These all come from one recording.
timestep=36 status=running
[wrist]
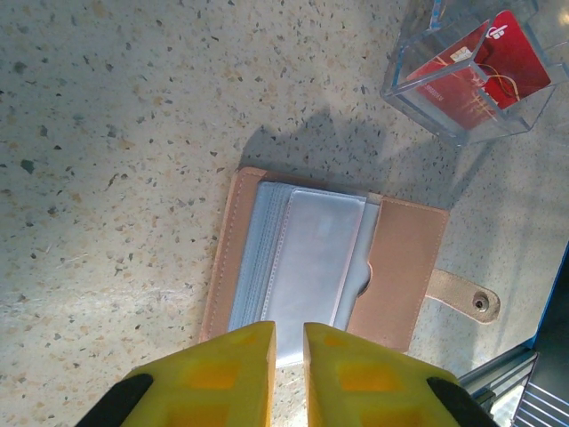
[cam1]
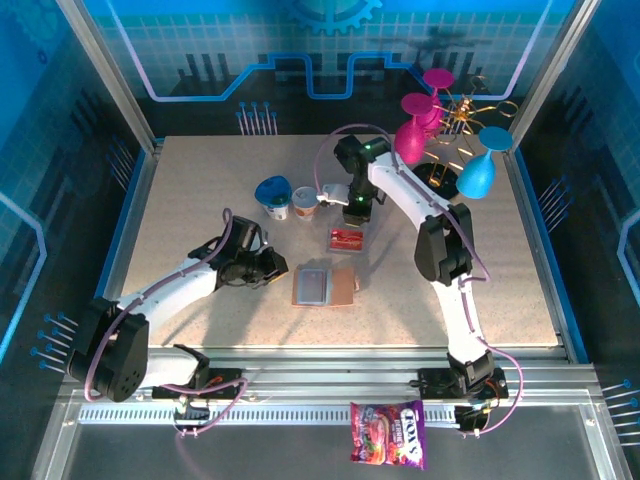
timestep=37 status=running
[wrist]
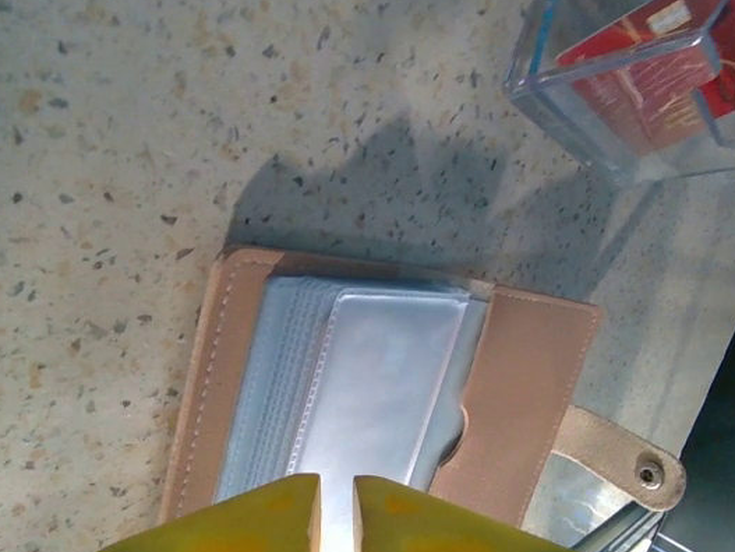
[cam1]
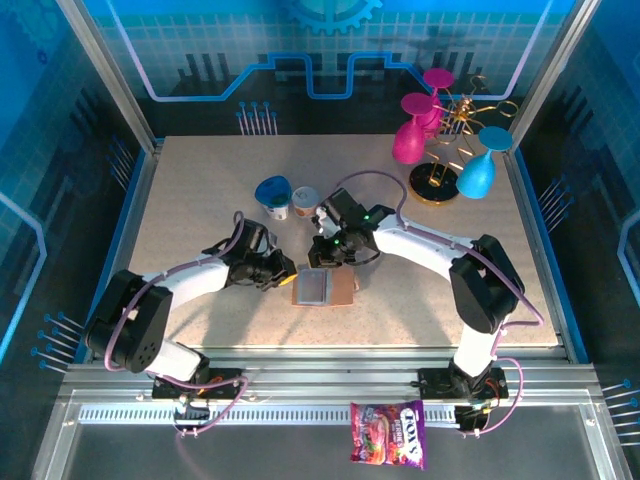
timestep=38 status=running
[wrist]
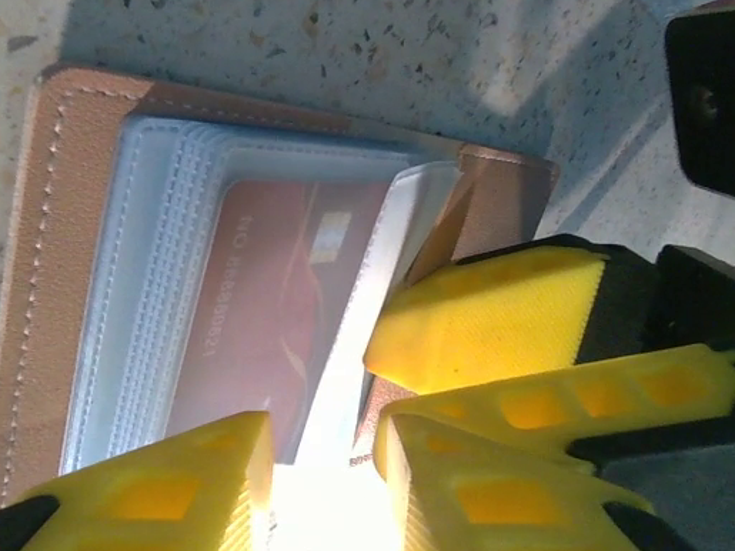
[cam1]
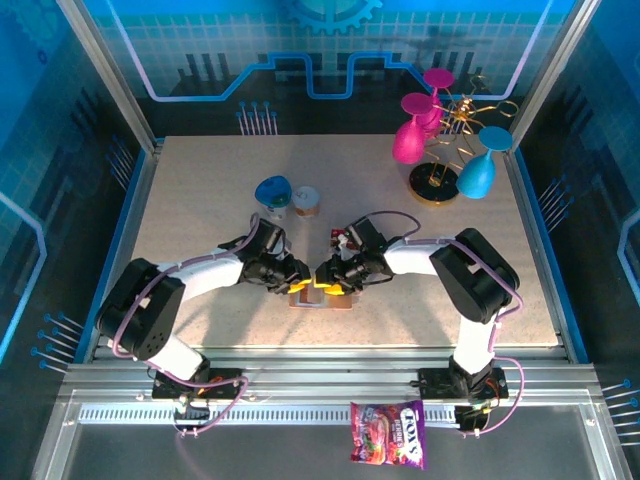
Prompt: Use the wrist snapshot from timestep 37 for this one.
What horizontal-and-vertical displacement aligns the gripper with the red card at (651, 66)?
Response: The move is 8.5 centimeters to the right and 6.4 centimeters up.

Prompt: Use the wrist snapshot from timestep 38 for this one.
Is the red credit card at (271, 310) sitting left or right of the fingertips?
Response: Left!

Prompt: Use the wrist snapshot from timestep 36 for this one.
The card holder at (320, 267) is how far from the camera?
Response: Close to 18.0 centimeters.

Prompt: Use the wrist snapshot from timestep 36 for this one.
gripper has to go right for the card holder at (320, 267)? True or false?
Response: True

